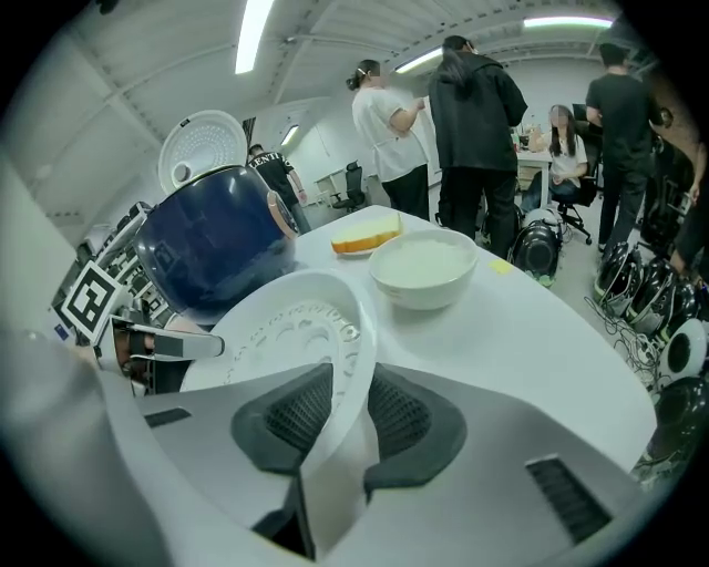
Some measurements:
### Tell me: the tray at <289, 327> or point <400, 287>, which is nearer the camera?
point <400, 287>

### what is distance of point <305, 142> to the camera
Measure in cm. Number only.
358.5

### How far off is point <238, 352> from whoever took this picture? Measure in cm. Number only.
16.1

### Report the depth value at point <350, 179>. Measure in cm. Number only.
291.8

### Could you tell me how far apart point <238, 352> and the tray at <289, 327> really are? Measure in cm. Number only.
6.9

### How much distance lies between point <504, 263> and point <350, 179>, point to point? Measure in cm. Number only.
336.6

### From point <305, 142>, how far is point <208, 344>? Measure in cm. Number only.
516.9

